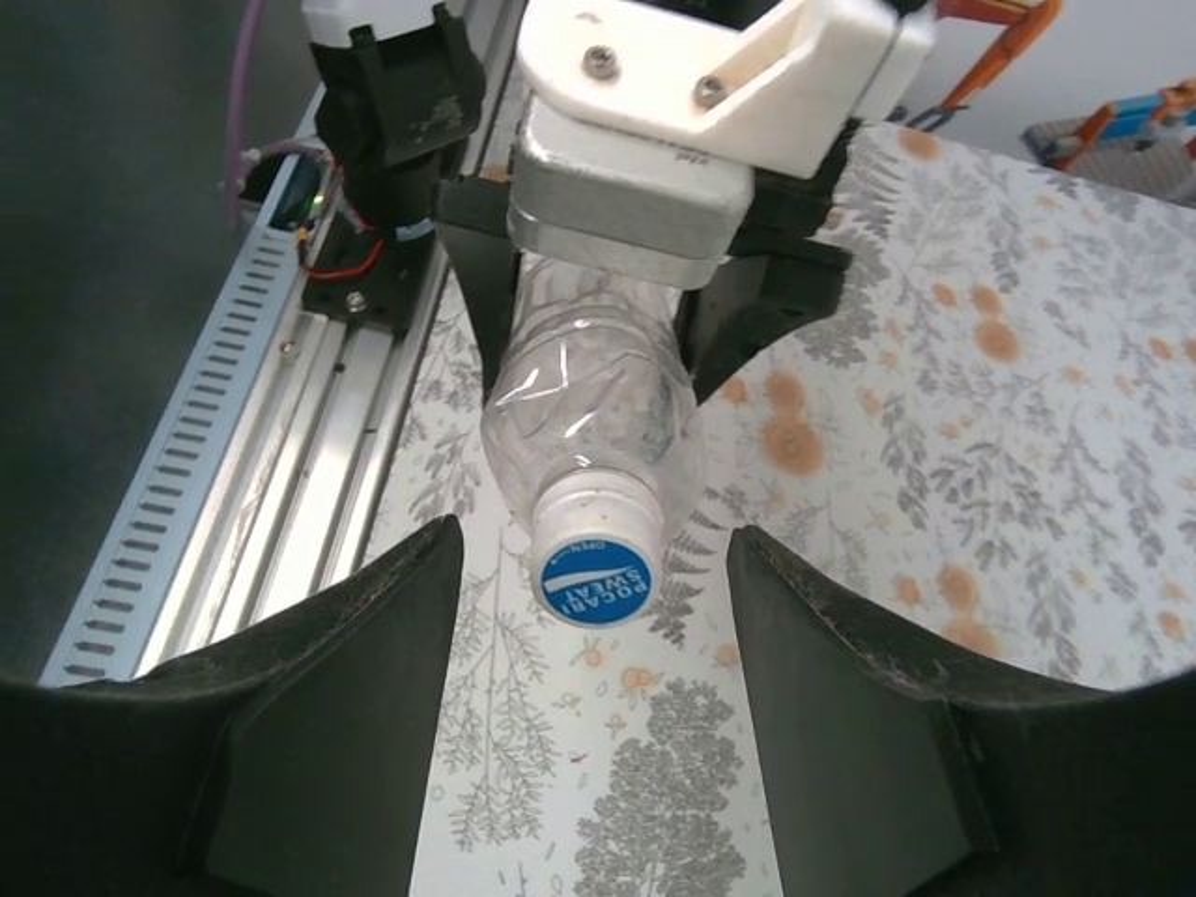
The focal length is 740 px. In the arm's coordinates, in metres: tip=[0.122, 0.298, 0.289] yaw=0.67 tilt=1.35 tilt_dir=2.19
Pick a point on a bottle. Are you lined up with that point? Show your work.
Bottle: at (591, 425)
Where the gripper would land if lowered vertically: (584, 554)
Error right in the picture ≈ 0.004 m
Error up in the picture ≈ 0.037 m
Picture right, in the arm's axes = (cos(yaw), sin(yaw)) = (cos(0.67), sin(0.67)) = (0.784, 0.621)
Picture up, in the arm's axes = (-sin(yaw), cos(yaw)) = (-0.621, 0.784)
Move = error right × picture right + error up × picture up = 0.004 × (0.784, 0.621) + 0.037 × (-0.621, 0.784) = (-0.020, 0.031) m
Target = tip + move = (0.122, 0.298) + (-0.020, 0.031) = (0.102, 0.329) m
Length of the move = √((-0.020)² + 0.031²) = 0.037 m
Lined up (within 0.02 m)? 0.037 ≥ 0.02, so no
